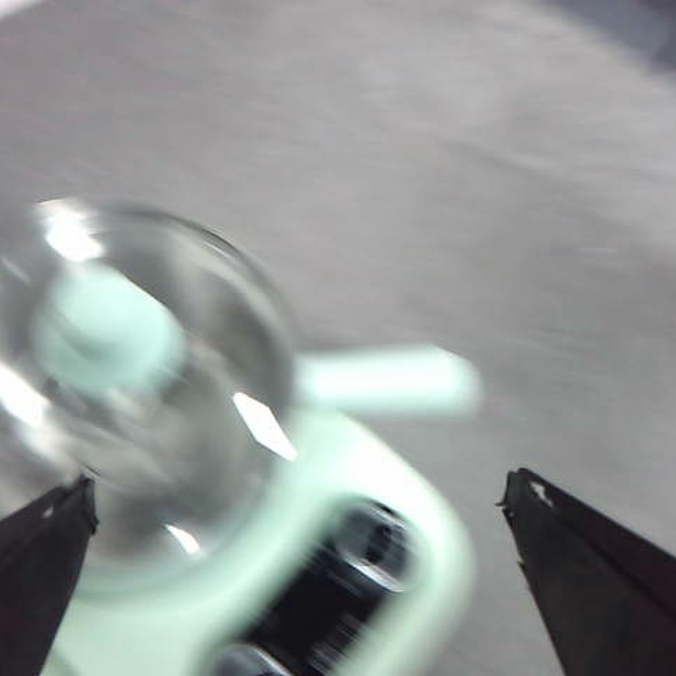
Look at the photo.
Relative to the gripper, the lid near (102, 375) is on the left.
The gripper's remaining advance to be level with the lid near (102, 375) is 4.3 inches.
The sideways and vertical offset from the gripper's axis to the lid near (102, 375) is 2.9 inches to the left and 0.9 inches down.
